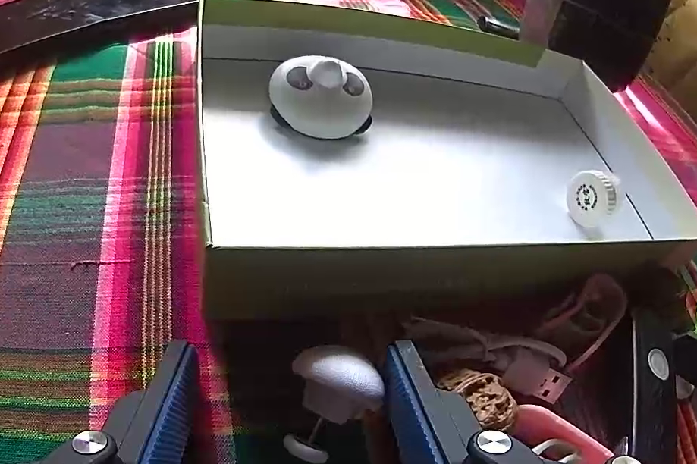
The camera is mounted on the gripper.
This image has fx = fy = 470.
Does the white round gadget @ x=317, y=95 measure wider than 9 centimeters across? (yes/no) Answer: no
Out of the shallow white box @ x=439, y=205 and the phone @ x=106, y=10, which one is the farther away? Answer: the phone
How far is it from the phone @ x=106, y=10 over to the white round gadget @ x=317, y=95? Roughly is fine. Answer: 14 centimeters
